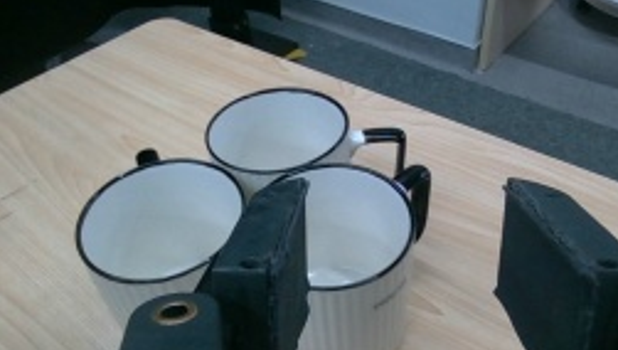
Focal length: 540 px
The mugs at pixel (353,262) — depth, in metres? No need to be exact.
0.34 metres

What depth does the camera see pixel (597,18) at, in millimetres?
1804 millimetres

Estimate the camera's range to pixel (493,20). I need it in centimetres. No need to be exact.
152 centimetres

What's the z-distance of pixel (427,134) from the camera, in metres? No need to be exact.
0.47 metres

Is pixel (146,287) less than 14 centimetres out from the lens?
no

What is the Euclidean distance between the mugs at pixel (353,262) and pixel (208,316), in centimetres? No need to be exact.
27 centimetres

